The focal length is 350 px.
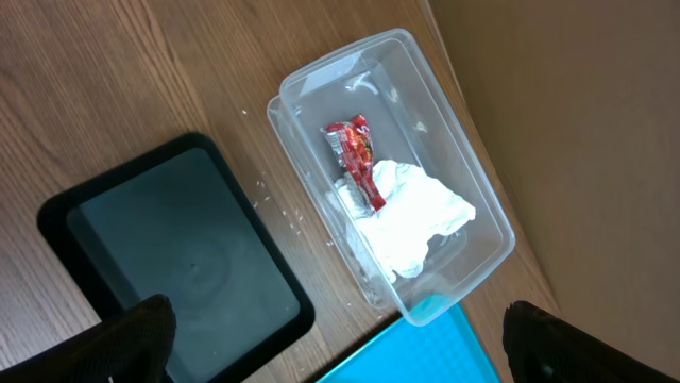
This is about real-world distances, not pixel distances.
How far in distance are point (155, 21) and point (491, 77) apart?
46.9 centimetres

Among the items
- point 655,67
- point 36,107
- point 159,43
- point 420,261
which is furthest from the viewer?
point 420,261

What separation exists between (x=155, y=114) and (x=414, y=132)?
0.34 metres

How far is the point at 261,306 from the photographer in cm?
43.2

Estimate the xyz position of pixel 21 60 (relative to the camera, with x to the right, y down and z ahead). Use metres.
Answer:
(-0.348, -0.144, 0.372)

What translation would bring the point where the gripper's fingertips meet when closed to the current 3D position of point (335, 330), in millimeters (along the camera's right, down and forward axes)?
(-8, 151, 368)

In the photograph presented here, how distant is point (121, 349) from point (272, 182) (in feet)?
1.26

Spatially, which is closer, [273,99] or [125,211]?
[125,211]

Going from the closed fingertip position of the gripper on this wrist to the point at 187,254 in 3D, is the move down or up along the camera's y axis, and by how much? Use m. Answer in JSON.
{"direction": "down", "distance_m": 0.040}

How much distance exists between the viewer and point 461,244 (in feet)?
1.70

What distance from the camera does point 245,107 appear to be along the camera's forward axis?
45.0cm

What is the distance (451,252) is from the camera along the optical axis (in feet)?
1.71

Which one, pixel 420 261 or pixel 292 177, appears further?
pixel 420 261

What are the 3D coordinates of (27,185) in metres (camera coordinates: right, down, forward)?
(-0.335, -0.008, 0.364)

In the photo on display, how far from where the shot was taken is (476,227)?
48.6 cm

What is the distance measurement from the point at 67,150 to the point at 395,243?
0.41 meters

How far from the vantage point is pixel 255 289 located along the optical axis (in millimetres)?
431

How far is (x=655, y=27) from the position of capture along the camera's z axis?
332mm

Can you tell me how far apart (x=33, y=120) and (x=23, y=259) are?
14.8 cm

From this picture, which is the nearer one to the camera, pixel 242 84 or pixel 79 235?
pixel 79 235

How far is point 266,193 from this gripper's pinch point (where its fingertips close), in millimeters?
368

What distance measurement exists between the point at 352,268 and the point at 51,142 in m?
0.38

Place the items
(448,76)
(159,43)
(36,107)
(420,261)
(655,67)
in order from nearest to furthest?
(655,67) < (36,107) < (159,43) < (420,261) < (448,76)

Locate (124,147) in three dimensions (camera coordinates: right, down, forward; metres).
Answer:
(-0.252, -0.053, 0.398)

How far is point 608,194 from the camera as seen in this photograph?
438mm

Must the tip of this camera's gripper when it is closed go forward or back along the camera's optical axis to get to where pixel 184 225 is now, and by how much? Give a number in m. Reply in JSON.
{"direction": "forward", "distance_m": 0.315}

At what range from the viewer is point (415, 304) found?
0.49 m
